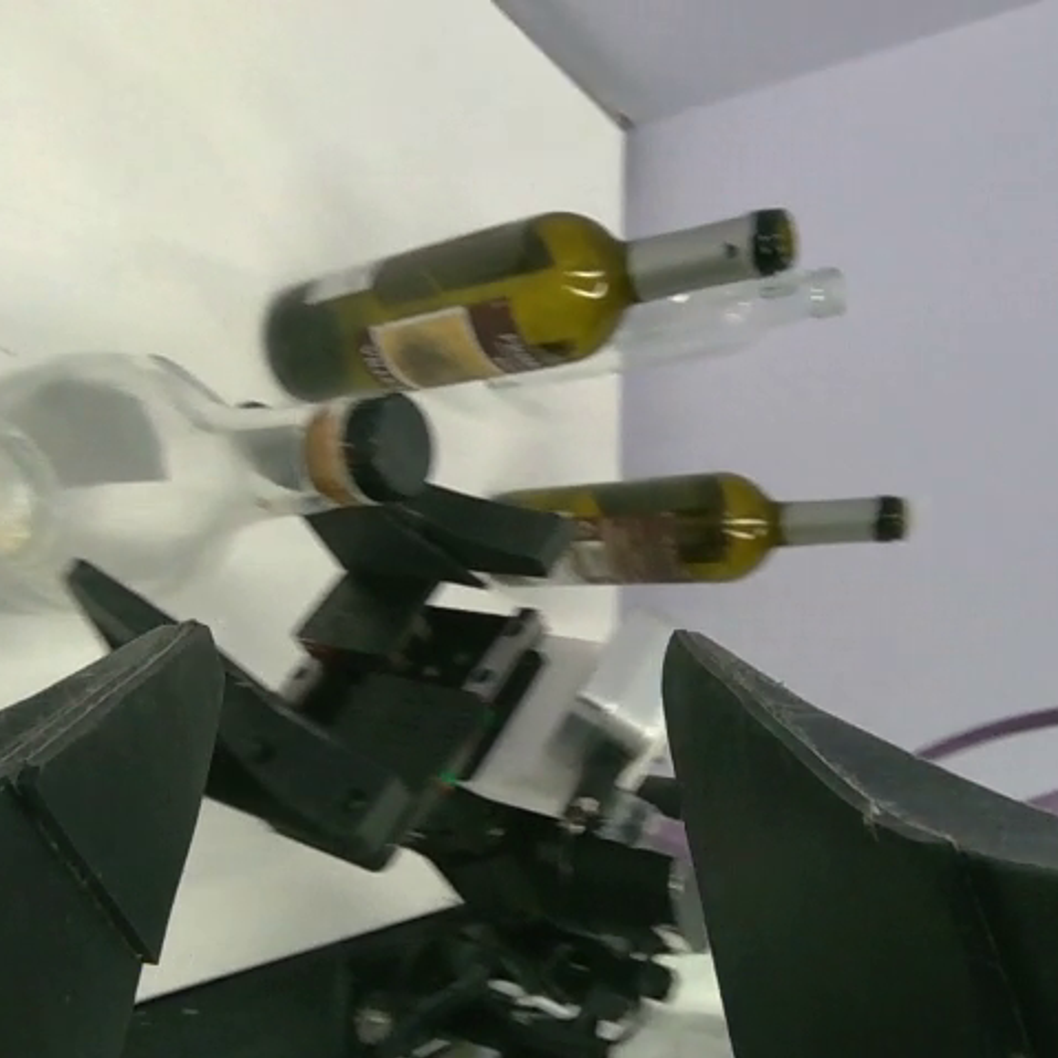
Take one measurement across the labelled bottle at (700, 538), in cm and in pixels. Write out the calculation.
Actual size ≈ 6.9 cm
Opposite edges: (699, 476), (702, 582)
Apparent size = √((702 − 699)² + (582 − 476)²) = 106 px
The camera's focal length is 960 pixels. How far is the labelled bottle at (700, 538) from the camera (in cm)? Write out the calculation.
Depth = focal length × actual size ÷ apparent size = 960 × 6.9 ÷ 106 = 62.5 cm
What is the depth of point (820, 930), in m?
0.082
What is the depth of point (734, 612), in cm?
87.8
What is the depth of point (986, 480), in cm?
76.9
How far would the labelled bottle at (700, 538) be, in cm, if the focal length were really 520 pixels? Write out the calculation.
Depth = focal length × actual size ÷ apparent size = 520 × 6.9 ÷ 106 = 33.8 cm
